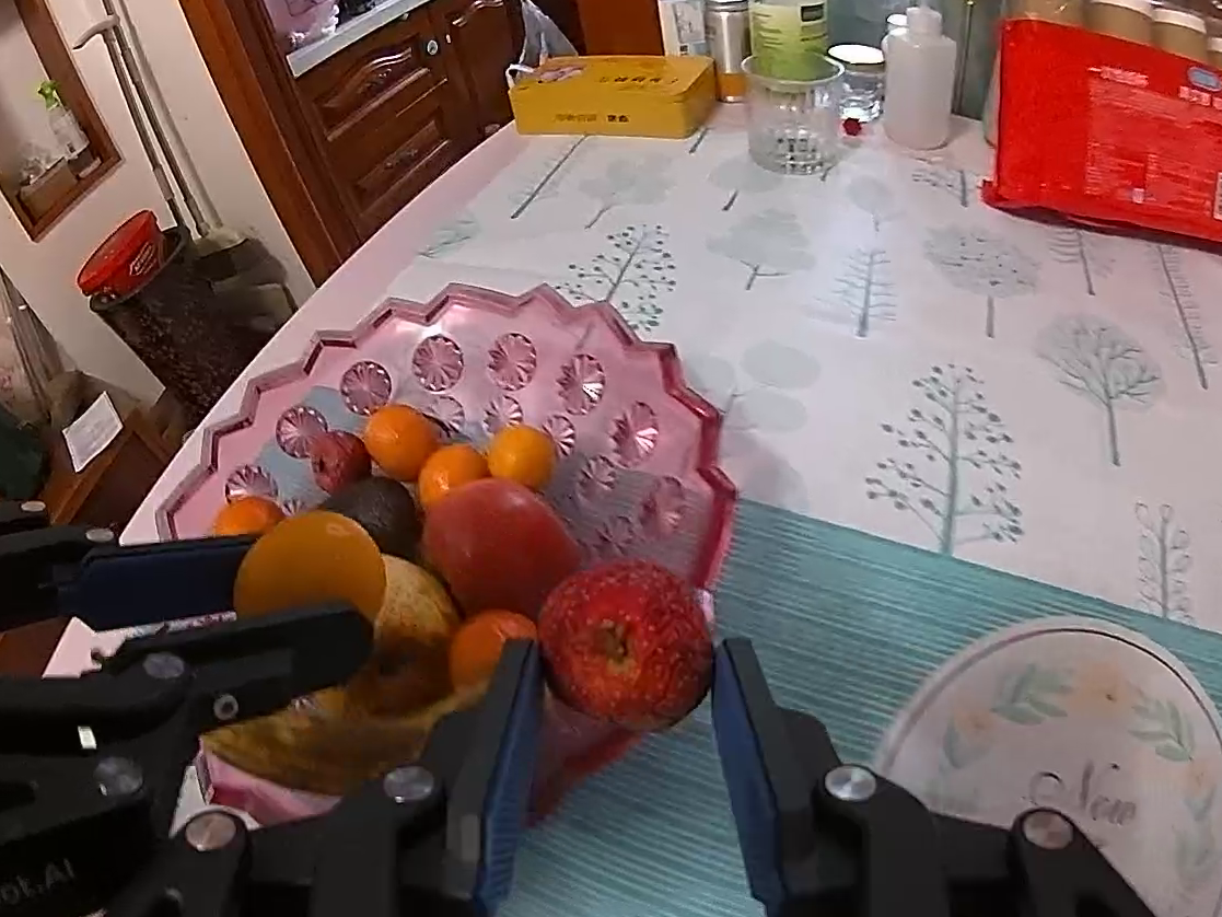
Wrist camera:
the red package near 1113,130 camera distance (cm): 35
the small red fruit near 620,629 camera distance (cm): 11
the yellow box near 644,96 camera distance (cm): 52
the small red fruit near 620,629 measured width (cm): 3
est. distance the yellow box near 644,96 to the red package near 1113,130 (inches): 16
